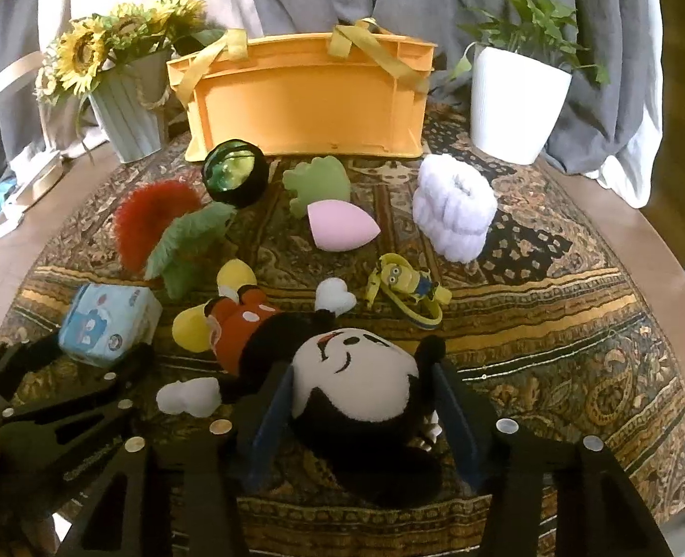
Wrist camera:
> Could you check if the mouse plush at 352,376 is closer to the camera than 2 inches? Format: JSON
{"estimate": false}
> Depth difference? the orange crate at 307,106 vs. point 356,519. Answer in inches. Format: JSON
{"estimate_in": 7.3}
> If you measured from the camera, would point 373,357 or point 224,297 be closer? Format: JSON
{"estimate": "point 373,357"}
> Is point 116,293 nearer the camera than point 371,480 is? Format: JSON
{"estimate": false}
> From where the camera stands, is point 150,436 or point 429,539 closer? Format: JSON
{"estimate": "point 429,539"}
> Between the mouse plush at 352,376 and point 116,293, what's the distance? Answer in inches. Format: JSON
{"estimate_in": 6.5}
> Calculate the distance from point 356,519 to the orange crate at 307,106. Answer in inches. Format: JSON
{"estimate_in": 13.9}
